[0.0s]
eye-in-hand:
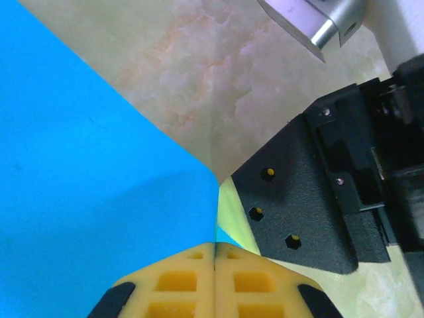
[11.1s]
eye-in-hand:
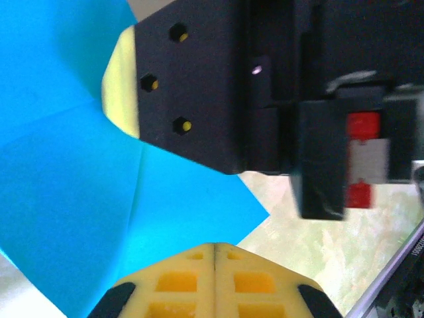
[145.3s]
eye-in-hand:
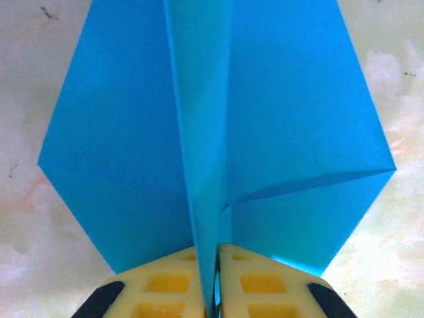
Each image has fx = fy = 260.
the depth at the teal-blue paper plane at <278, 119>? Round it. 9 centimetres
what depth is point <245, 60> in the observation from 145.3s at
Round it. 9 centimetres
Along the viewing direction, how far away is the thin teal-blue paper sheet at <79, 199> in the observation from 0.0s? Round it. 12 centimetres
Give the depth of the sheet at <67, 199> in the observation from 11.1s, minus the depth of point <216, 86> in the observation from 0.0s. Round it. -6 centimetres
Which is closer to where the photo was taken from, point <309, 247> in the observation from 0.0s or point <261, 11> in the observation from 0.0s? Point <309, 247> in the observation from 0.0s
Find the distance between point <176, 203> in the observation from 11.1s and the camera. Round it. 14 centimetres
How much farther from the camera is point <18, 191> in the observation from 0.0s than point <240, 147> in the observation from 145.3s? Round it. 2 centimetres
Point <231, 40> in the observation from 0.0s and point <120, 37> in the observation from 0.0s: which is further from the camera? Point <231, 40> in the observation from 0.0s
